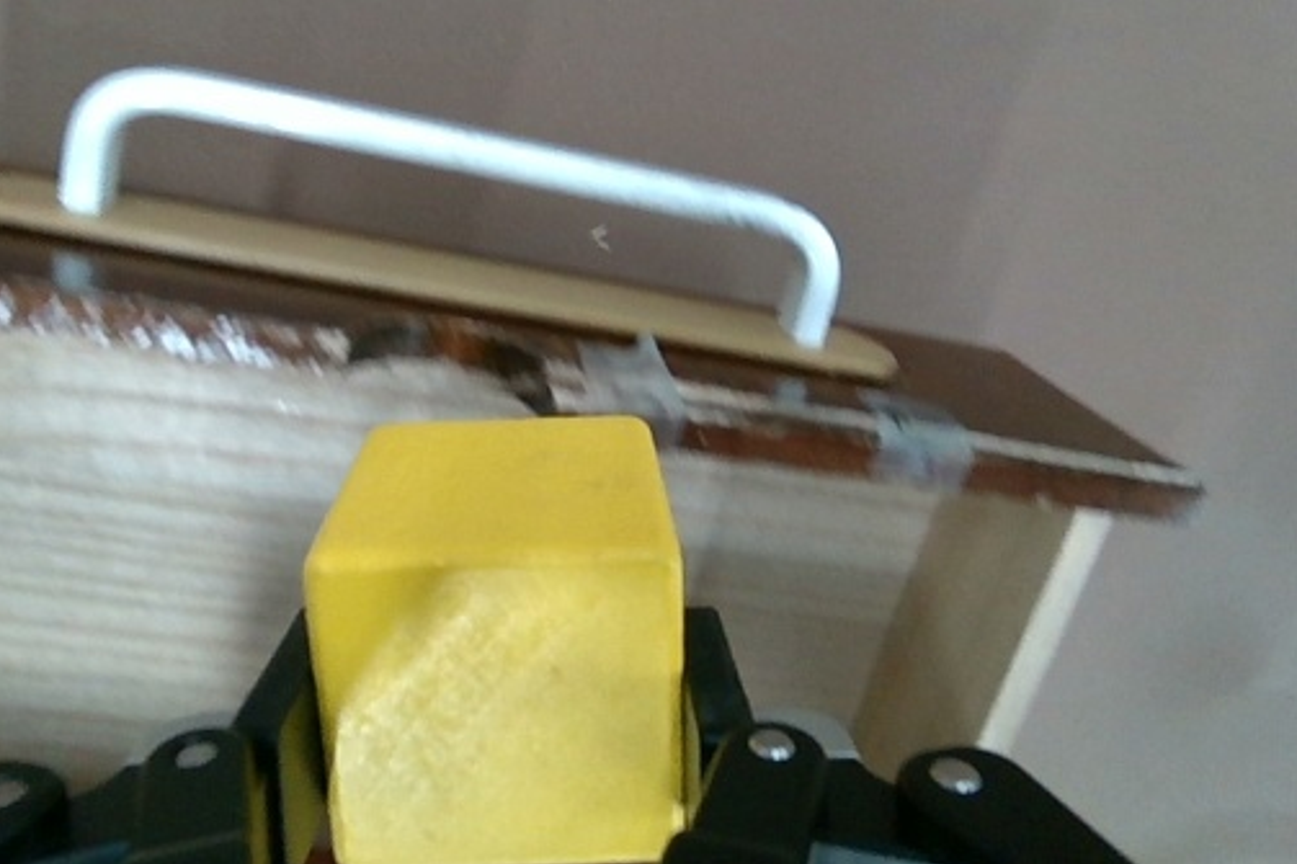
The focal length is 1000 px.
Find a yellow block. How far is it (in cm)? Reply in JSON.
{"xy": [493, 635], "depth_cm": 13.6}
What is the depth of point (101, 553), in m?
0.255
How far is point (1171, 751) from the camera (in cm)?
49.4
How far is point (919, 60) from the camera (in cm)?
36.4
